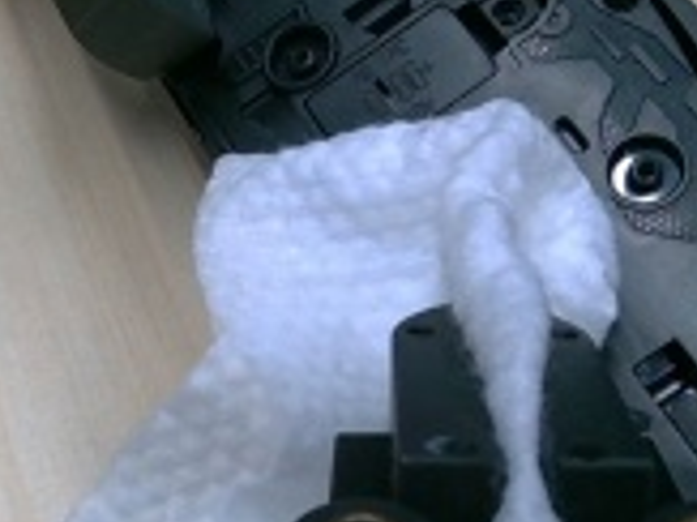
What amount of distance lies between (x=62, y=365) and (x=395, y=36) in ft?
0.237

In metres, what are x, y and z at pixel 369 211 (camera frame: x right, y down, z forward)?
(0.003, -0.006, 0.110)

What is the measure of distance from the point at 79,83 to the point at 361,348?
98 mm

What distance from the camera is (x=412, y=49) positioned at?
148mm

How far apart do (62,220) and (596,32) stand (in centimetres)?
9.1

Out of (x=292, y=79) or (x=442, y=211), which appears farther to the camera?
(x=292, y=79)

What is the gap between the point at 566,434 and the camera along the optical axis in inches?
3.00

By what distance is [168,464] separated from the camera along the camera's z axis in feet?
0.331

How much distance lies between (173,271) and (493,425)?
3.39 inches

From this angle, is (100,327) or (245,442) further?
(100,327)

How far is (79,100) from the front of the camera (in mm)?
174

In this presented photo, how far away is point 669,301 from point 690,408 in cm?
1.3

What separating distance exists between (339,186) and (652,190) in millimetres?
44

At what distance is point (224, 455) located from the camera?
0.101m

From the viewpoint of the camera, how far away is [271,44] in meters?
0.152

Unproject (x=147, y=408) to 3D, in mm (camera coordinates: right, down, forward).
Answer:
(-29, 22, 137)

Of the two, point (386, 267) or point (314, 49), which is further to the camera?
point (314, 49)

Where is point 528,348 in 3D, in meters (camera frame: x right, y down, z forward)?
(0.017, 0.008, 0.088)

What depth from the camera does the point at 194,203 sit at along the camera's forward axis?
0.532 feet

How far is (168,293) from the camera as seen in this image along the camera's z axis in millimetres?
150

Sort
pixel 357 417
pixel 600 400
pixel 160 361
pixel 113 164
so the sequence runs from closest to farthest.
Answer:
pixel 600 400, pixel 357 417, pixel 160 361, pixel 113 164

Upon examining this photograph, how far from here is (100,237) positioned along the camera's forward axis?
0.155 m

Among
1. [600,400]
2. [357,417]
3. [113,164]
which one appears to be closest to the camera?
[600,400]
